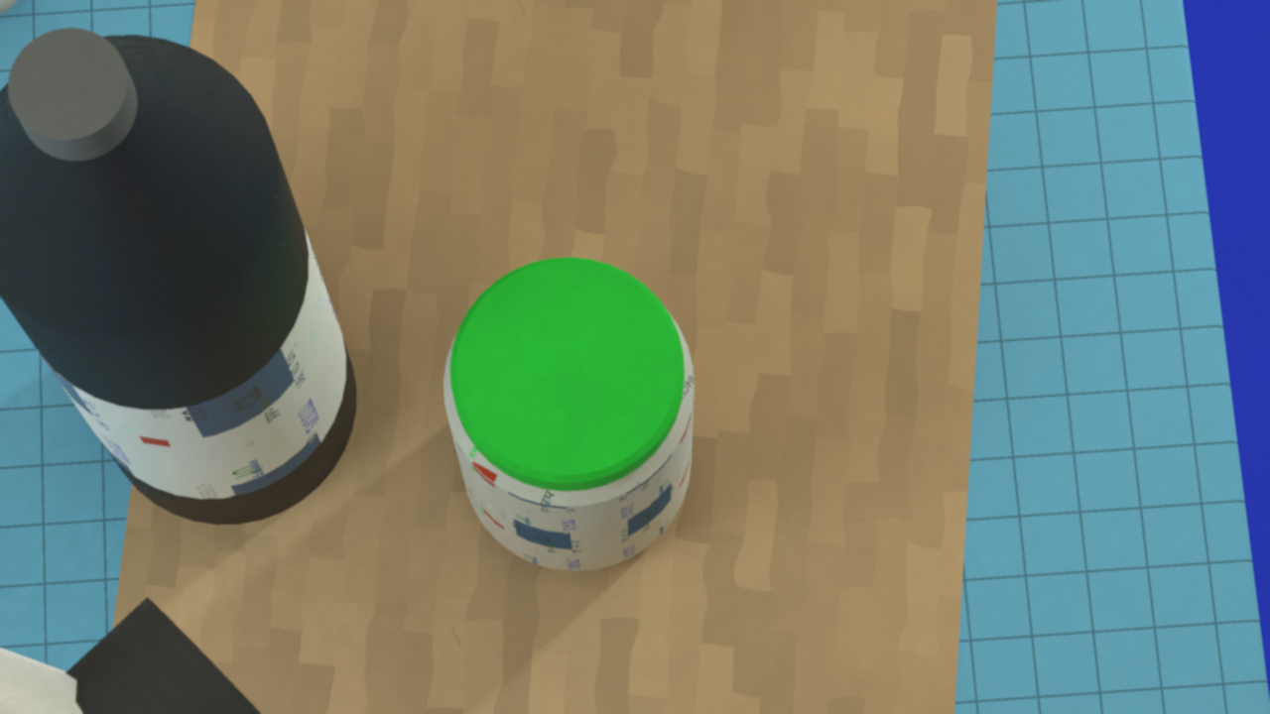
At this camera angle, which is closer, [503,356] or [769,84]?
[503,356]

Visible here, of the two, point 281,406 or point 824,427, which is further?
point 824,427

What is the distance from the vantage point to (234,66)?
3.700 ft

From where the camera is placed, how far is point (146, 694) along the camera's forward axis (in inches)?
24.52

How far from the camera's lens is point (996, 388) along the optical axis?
3.590ft

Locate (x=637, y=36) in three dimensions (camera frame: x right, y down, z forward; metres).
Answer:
(0.001, -0.114, 1.130)

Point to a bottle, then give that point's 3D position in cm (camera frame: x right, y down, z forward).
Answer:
[170,274], at (-12.4, -2.2, 84.7)

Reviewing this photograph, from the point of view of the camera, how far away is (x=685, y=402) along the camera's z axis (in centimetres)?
98.3

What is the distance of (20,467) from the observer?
3.574ft

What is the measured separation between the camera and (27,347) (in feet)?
3.61

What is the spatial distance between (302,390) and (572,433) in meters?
0.09

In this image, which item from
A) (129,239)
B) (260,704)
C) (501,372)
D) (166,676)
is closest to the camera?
(166,676)

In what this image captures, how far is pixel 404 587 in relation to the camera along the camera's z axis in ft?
3.53

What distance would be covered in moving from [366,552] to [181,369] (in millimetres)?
197

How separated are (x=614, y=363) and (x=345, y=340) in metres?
0.16

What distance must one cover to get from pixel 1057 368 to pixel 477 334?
0.23 meters

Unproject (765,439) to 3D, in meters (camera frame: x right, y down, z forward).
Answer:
(0.045, 0.028, 1.089)

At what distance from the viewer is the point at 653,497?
101.0cm
